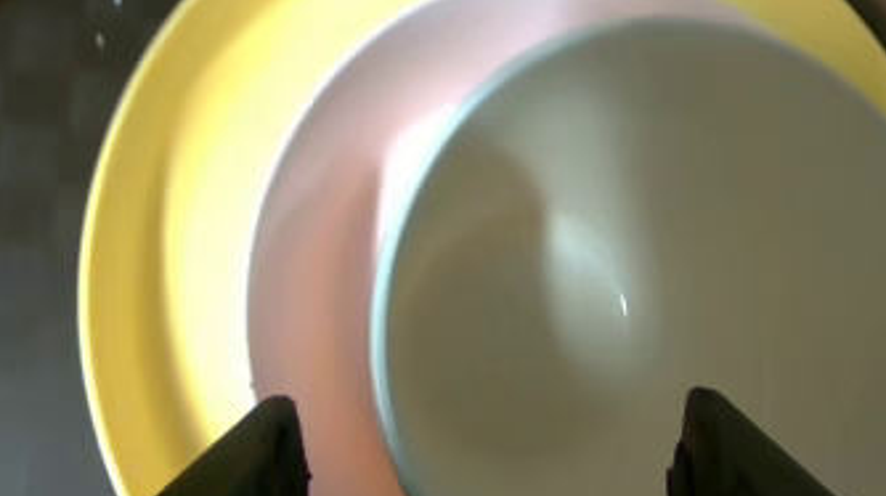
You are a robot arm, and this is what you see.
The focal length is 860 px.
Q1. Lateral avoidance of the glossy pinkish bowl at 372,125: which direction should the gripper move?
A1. right

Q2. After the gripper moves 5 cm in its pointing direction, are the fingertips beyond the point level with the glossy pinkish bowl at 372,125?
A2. nope

